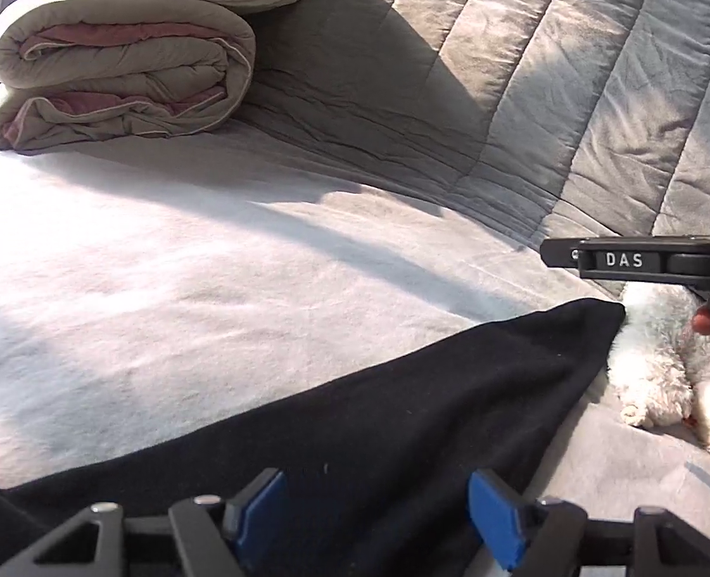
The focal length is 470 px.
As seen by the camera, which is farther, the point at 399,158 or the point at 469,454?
the point at 399,158

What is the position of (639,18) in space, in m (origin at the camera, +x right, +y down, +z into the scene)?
(0.419, -0.438, 0.545)

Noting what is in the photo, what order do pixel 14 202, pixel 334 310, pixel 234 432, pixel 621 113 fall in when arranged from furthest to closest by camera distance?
pixel 621 113, pixel 14 202, pixel 334 310, pixel 234 432

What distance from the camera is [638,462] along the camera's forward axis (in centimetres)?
28.9

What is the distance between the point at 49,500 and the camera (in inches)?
6.31

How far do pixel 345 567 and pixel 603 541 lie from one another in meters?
0.131

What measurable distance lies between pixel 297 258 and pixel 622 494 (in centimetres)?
32.9

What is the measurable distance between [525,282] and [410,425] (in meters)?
0.309

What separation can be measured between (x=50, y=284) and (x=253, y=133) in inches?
24.17

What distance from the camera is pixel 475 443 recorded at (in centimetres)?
26.5

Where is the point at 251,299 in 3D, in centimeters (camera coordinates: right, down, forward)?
(-7.9, 0.7, 35.8)

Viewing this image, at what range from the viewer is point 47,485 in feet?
0.544

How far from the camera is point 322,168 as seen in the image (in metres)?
0.707

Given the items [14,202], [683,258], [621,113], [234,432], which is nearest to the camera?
[683,258]

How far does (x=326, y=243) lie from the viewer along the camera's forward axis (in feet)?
1.549

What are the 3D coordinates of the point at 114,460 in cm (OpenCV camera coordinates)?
(-11.4, 7.6, 19.1)

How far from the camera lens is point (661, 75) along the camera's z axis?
526 mm

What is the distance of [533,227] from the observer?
60.7cm

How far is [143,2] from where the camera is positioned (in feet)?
2.117

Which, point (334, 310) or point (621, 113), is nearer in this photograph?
point (334, 310)

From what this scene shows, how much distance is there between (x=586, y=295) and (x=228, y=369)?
432 mm

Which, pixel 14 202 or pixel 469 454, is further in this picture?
pixel 14 202

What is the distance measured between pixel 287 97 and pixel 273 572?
88.6 centimetres
